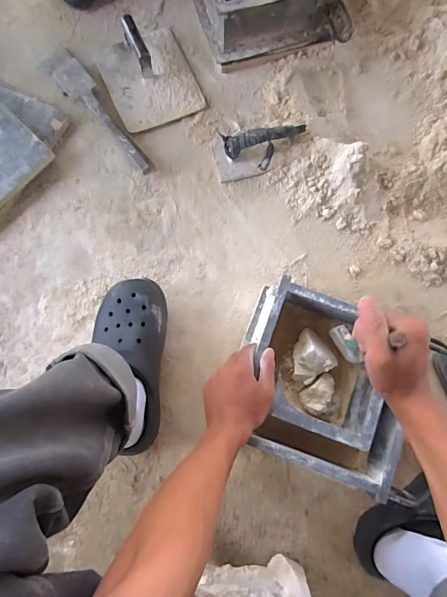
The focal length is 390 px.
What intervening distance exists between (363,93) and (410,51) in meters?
0.132

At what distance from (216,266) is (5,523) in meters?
0.535

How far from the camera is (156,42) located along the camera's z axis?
2.616 ft

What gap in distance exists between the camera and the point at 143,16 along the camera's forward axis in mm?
814

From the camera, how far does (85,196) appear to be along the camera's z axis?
2.384 ft

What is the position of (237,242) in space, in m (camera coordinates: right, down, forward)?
(0.026, -0.104, 0.722)

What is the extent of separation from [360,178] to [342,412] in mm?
414

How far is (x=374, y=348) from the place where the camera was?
377 millimetres

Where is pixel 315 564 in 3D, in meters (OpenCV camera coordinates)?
(0.147, 0.427, 0.625)

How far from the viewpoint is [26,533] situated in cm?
21.9

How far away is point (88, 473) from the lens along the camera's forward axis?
1.066ft

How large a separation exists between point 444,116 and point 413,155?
105mm

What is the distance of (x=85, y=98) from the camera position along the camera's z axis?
0.748m

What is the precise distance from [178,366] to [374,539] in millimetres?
400

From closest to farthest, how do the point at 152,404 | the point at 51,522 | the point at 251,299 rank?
the point at 51,522 < the point at 152,404 < the point at 251,299

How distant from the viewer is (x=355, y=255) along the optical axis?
716 mm

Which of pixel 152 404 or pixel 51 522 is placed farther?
pixel 152 404

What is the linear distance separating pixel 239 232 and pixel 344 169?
0.723ft

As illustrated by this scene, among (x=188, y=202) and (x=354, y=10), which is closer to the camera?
(x=188, y=202)

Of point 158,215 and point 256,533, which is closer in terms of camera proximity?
point 256,533

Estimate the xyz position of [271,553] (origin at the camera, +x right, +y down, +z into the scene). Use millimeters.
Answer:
(78, 409, 625)

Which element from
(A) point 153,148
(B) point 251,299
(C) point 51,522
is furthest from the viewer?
(A) point 153,148

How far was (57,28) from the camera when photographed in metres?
0.792
